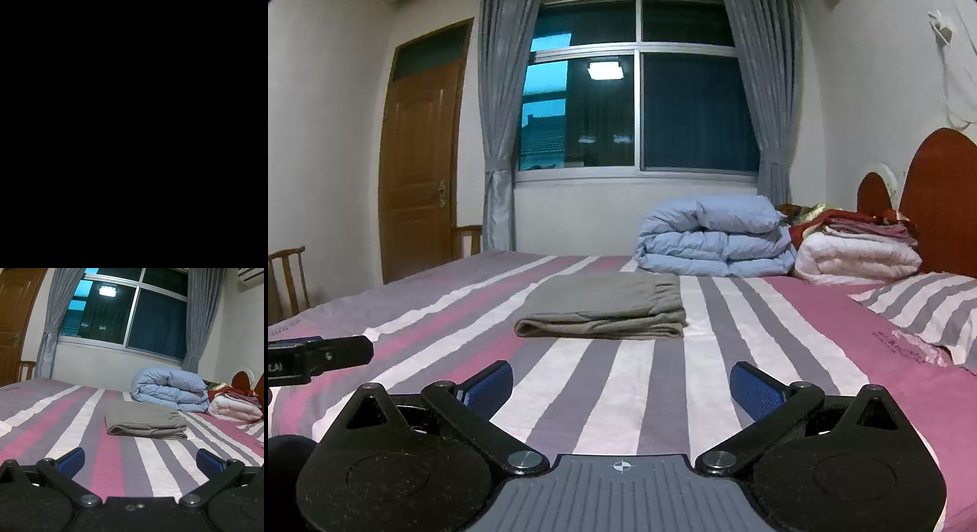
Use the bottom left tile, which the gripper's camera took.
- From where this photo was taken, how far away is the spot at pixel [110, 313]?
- Approximately 187.3 centimetres.
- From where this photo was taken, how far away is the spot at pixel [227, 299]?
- Approximately 185.2 centimetres.
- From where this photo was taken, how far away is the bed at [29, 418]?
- Approximately 47.2 centimetres.
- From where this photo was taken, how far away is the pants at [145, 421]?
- Approximately 53.7 centimetres.
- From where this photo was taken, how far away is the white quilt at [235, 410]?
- Approximately 109.8 centimetres.
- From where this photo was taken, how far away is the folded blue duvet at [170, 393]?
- Approximately 111.0 centimetres.
